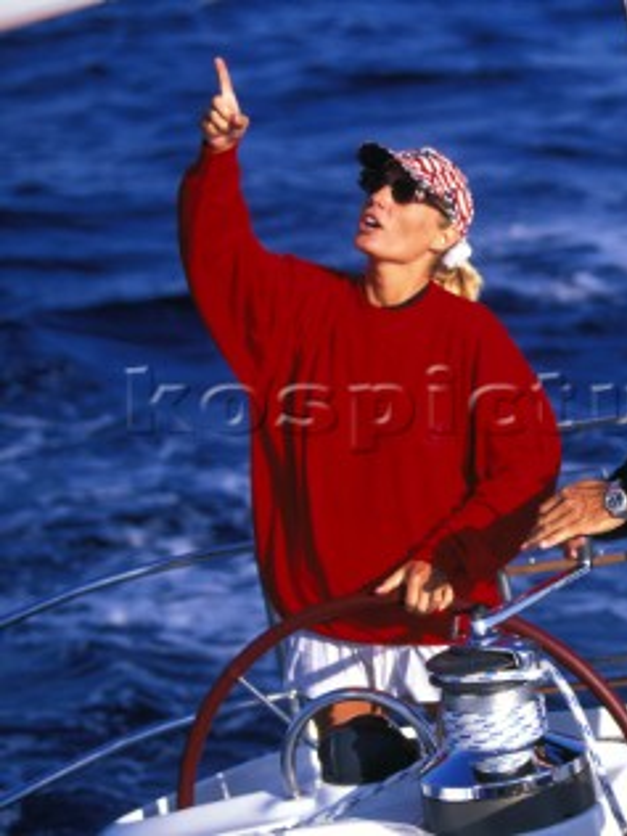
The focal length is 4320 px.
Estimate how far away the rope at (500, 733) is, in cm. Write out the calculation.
Edges: (443, 729), (546, 729)
Physical size ~ 8.0 cm
Size in the image = 546 - 443 = 103 px
Depth = focal length * physical size / size in the image = 4320 * 8.0 / 103 = 335.5 cm
